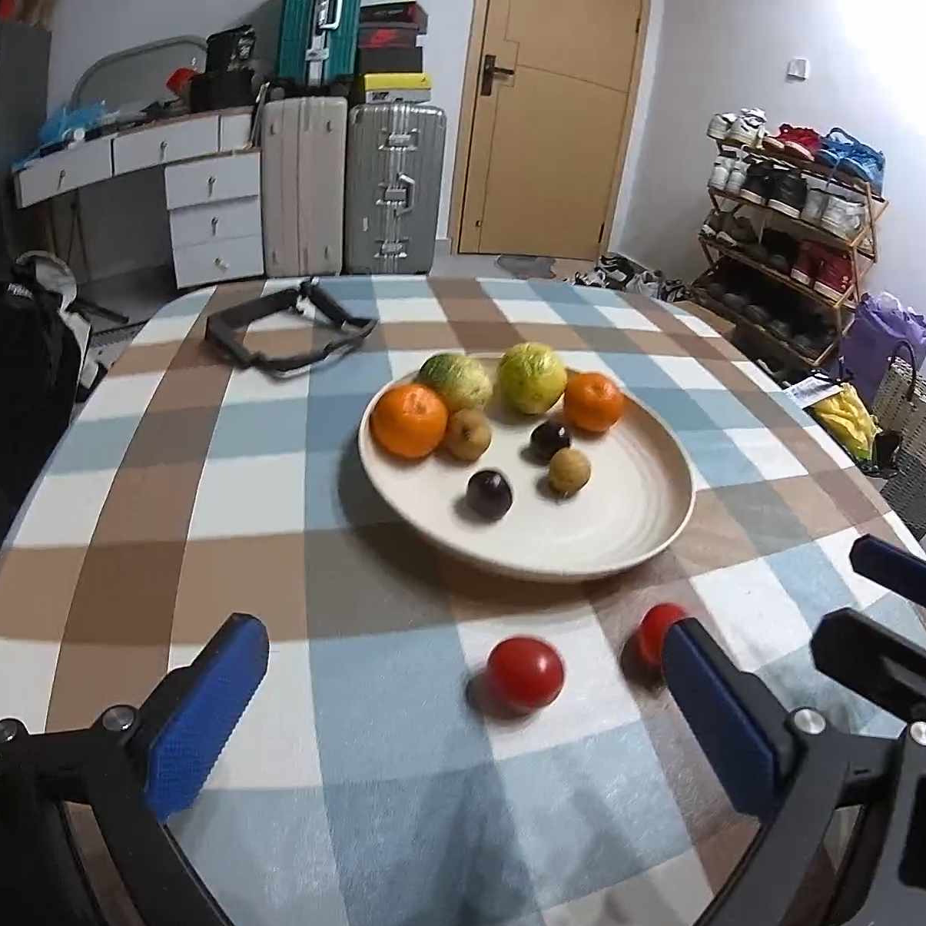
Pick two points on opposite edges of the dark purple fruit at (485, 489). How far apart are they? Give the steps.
Physical span ≈ 2.6 cm
Edges: (473, 474), (505, 514)
Span in the image = √((505 - 473)² + (514 - 474)²) = 51 px
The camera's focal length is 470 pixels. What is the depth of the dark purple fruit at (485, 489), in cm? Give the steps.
Depth = focal length · physical span / span in the image = 470 · 2.6 / 51 = 24.0 cm
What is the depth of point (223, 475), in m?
0.255
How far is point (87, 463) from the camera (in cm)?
24.6
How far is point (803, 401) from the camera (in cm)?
74.8
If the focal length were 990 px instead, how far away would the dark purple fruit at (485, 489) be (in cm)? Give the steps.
Depth = focal length · physical span / span in the image = 990 · 2.6 / 51 = 50.5 cm
